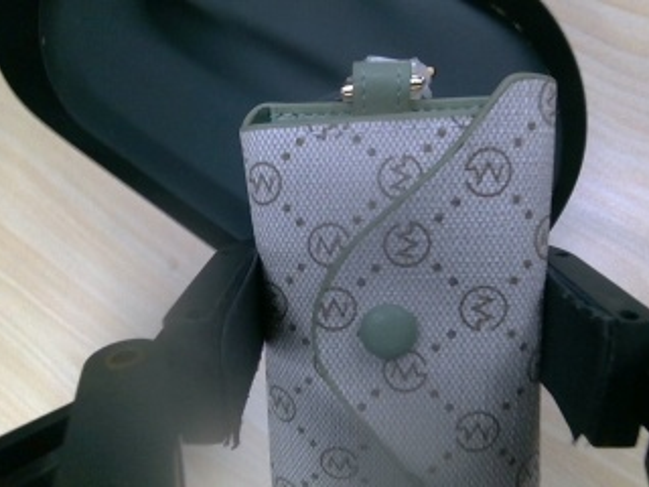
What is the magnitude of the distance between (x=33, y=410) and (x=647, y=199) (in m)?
0.331

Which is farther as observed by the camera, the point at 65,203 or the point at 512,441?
the point at 65,203

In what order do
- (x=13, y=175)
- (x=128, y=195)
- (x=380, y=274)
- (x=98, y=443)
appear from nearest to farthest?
(x=98, y=443), (x=380, y=274), (x=128, y=195), (x=13, y=175)

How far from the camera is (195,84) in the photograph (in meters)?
0.226

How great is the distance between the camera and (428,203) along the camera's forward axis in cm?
7.4

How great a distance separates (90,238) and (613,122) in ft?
0.858

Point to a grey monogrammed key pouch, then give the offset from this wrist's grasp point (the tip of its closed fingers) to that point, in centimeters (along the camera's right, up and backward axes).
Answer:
(398, 266), offset (-0.2, 0.2, 3.4)

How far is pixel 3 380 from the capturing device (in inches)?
10.54

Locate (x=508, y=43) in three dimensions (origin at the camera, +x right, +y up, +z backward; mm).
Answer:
(77, 84, -180)

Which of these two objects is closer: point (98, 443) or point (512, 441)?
point (98, 443)

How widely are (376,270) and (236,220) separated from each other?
0.152 m

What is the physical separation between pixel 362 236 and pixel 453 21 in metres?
0.152

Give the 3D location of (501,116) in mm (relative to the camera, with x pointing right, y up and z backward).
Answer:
(29, 21, -70)

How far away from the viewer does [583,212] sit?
17.6cm

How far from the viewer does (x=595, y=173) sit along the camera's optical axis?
0.572 feet

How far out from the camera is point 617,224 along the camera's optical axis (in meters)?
0.172

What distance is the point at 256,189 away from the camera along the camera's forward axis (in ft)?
0.271

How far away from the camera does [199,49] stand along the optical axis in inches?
8.85
